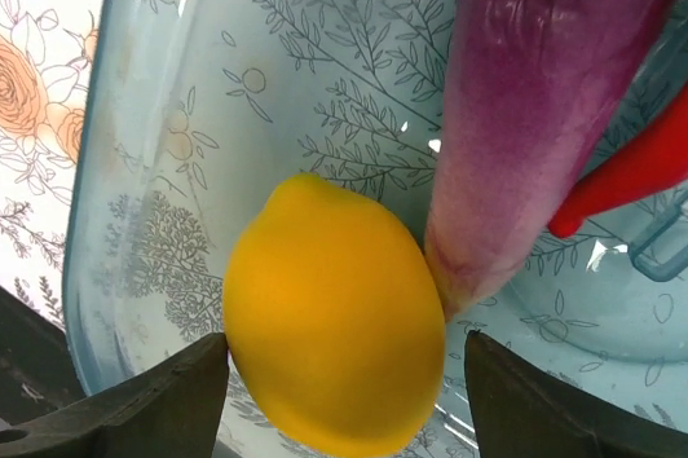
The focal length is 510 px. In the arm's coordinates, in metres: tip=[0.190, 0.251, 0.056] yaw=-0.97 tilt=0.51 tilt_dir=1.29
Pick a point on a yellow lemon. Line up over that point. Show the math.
Yellow lemon: pixel (334, 324)
Going straight down, the gripper lands at: (346, 344)
Gap right in the image ≈ 0.002 m
Gap up in the image ≈ 0.017 m
Image right, in the arm's axes = (cos(yaw), sin(yaw)) = (cos(-0.97), sin(-0.97)) = (0.565, -0.825)
Image up, in the arm's axes = (-sin(yaw), cos(yaw)) = (0.825, 0.565)
Move = gap right * image right + gap up * image up = 0.002 * (0.565, -0.825) + 0.017 * (0.825, 0.565) = (0.015, 0.008) m
Target = tip + move = (0.190, 0.251) + (0.015, 0.008) = (0.205, 0.259) m
Length of the move = sqrt(0.015^2 + 0.008^2) = 0.017 m
Lined up before the move (within 0.02 m)? 0.017 < 0.02, so yes
